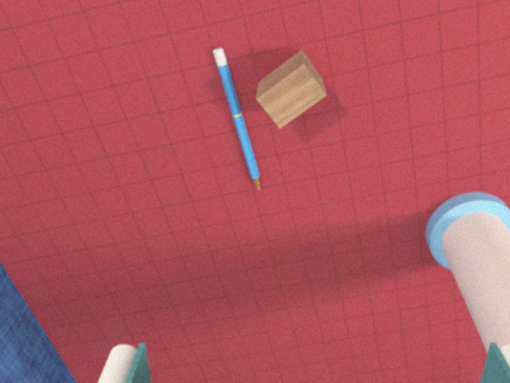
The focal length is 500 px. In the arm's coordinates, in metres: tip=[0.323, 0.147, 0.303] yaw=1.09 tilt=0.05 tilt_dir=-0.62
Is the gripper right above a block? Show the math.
Block: at (291, 89)
Spot straight below the gripper: (297, 88)
Offset right in the picture ≈ -0.004 m
Offset up in the picture ≈ 0.000 m
Picture right, in the arm's axes = (cos(yaw), sin(yaw)) = (cos(1.09), sin(1.09)) = (0.462, 0.887)
Picture up, in the arm's axes = (-sin(yaw), cos(yaw)) = (-0.887, 0.462)
Move = offset right · picture right + offset up · picture up = -0.004 · (0.462, 0.887) + 0.000 · (-0.887, 0.462) = (-0.002, -0.004) m
Goal = tip + move = (0.323, 0.147) + (-0.002, -0.004) = (0.321, 0.143) m
Distance to move = √((-0.002)² + (-0.004)²) = 0.004 m
Lined up (within 0.02 m)? 0.004 < 0.02, so yes
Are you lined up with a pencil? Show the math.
Pencil: at (236, 114)
Spot straight below the gripper: (297, 88)
Offset right in the picture ≈ -0.054 m
Offset up in the picture ≈ -0.037 m
Picture right, in the arm's axes = (cos(yaw), sin(yaw)) = (cos(1.09), sin(1.09)) = (0.462, 0.887)
Picture up, in the arm's axes = (-sin(yaw), cos(yaw)) = (-0.887, 0.462)
Move = offset right · picture right + offset up · picture up = -0.054 · (0.462, 0.887) + (-0.037) · (-0.887, 0.462) = (0.008, -0.065) m
Goal = tip + move = (0.323, 0.147) + (0.008, -0.065) = (0.331, 0.082) m
Distance to move = √(0.008² + (-0.065)²) = 0.065 m
Lined up (within 0.02 m)? 0.065 ≥ 0.02, so no
